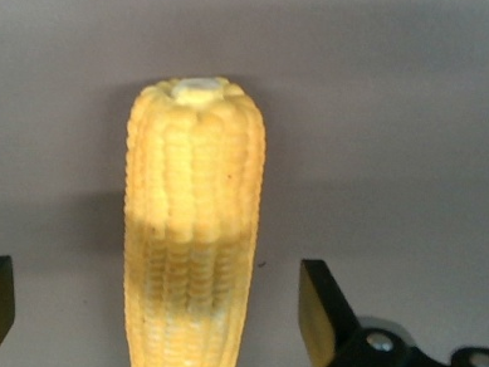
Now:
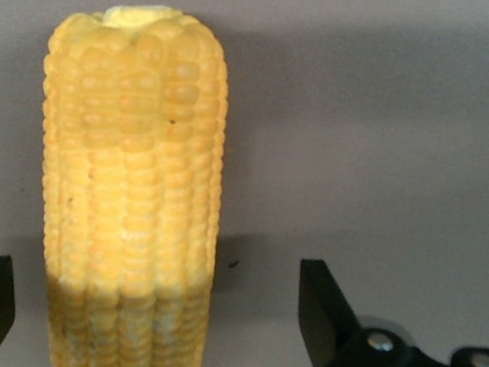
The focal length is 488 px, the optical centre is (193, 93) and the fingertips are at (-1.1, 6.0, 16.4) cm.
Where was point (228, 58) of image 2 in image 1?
[265, 116]
